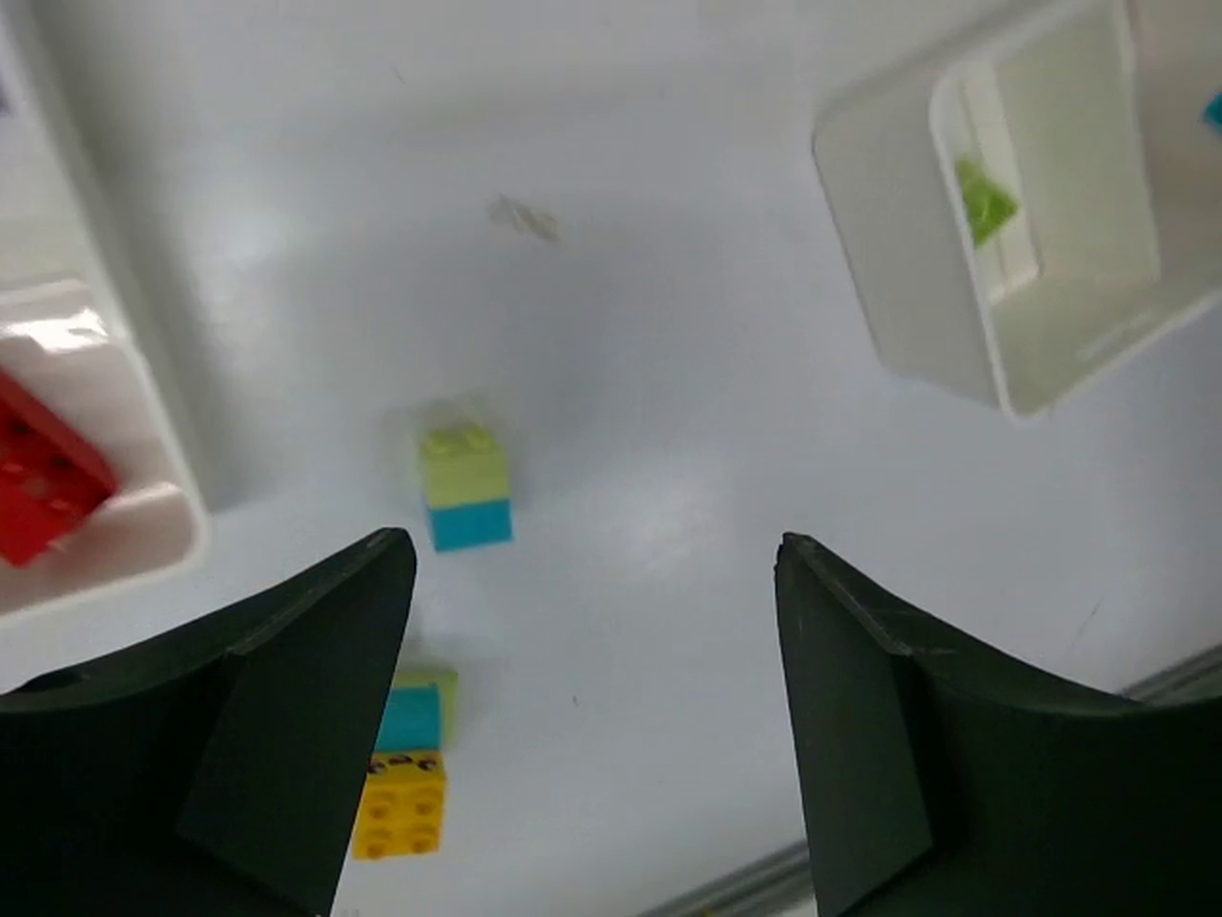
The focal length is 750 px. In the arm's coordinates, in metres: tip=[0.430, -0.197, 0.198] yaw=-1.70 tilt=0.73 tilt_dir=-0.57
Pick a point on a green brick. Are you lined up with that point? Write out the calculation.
Green brick: at (464, 463)
Going straight down, the gripper lands at: (446, 411)
Offset right in the picture ≈ 0.002 m
Offset up in the picture ≈ -0.016 m
Picture right, in the arm's axes = (cos(yaw), sin(yaw)) = (cos(-1.70), sin(-1.70)) = (-0.129, -0.992)
Picture up, in the arm's axes = (-sin(yaw), cos(yaw)) = (0.992, -0.129)
Move = offset right × picture right + offset up × picture up = 0.002 × (-0.129, -0.992) + (-0.016) × (0.992, -0.129) = (-0.016, 0.000) m
New position = tip + move = (0.430, -0.197) + (-0.016, 0.000) = (0.414, -0.197) m
Length of the move = √((-0.016)² + 0.000²) = 0.016 m
Lined up (within 0.02 m)? 0.016 < 0.02, so yes
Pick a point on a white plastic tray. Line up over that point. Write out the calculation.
White plastic tray: at (79, 342)
Going straight down, the gripper lands at: (446, 411)
Offset right in the picture ≈ -0.128 m
Offset up in the picture ≈ 0.031 m
Picture right, in the arm's axes = (cos(yaw), sin(yaw)) = (cos(-1.70), sin(-1.70)) = (-0.129, -0.992)
Picture up, in the arm's axes = (-sin(yaw), cos(yaw)) = (0.992, -0.129)
Move = offset right × picture right + offset up × picture up = -0.128 × (-0.129, -0.992) + 0.031 × (0.992, -0.129) = (0.047, 0.123) m
New position = tip + move = (0.430, -0.197) + (0.047, 0.123) = (0.477, -0.074) m
Length of the move = √(0.047² + 0.123²) = 0.132 m
Lined up to begin with (within 0.02 m)? 0.132 ≥ 0.02, so no
